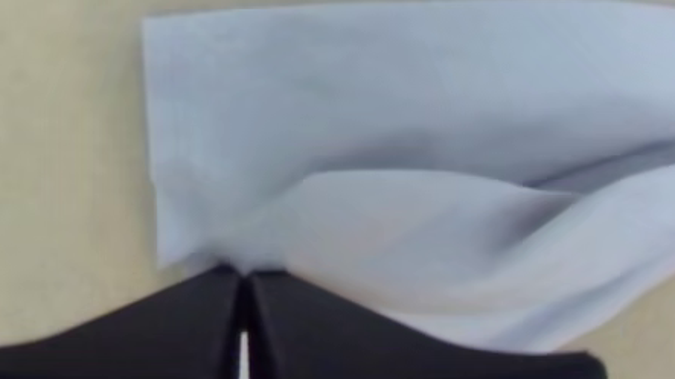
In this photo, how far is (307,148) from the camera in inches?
9.42

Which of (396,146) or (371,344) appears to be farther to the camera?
(396,146)

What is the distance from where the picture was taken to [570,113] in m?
0.284

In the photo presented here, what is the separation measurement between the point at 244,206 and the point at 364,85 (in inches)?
3.14

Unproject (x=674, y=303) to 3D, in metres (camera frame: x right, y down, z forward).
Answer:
(0.258, 0.091, 0.333)

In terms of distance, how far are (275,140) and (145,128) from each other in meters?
0.058

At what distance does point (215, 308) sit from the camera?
0.075 metres

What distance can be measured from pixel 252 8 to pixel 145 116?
0.070 m

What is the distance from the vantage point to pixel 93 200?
214 millimetres

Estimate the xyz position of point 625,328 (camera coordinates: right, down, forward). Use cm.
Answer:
(20.1, 9.8, 31.5)

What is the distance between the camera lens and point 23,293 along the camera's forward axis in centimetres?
20.6

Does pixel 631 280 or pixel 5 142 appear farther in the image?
pixel 631 280

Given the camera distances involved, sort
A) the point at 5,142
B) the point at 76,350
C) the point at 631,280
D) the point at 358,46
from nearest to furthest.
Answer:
the point at 76,350, the point at 5,142, the point at 358,46, the point at 631,280

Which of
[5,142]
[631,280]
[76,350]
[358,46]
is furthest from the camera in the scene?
[631,280]

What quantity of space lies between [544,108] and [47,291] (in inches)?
10.71

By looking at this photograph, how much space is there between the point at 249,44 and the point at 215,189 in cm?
6.8

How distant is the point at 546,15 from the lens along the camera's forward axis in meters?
0.279

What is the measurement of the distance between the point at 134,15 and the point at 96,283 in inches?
4.87

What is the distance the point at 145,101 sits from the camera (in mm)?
218

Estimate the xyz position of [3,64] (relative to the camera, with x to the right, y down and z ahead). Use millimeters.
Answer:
(-149, -55, 197)

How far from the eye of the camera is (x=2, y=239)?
0.202m

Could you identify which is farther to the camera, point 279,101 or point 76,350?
point 279,101

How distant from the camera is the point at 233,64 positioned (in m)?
0.228
